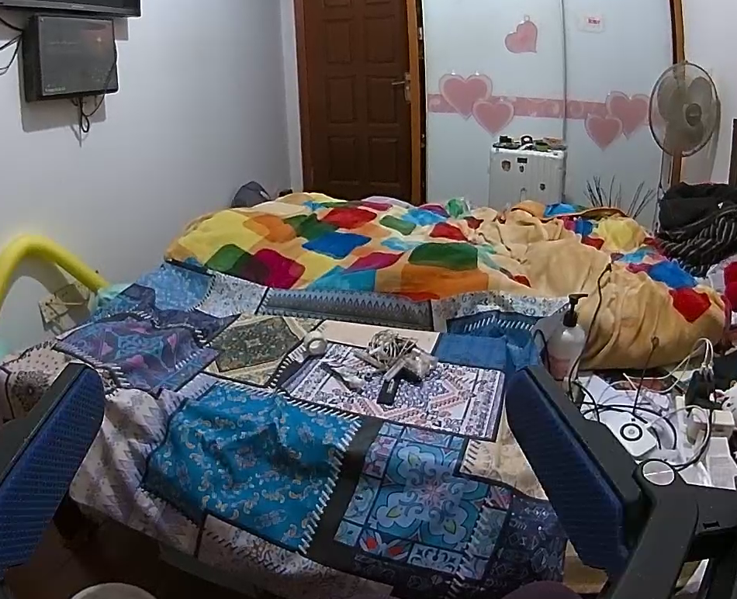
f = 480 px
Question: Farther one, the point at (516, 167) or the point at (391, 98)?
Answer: the point at (391, 98)

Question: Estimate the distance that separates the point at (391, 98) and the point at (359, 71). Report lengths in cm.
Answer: 29 centimetres

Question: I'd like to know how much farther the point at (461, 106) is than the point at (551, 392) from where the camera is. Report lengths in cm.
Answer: 224 centimetres

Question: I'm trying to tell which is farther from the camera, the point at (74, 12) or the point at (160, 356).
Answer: the point at (74, 12)

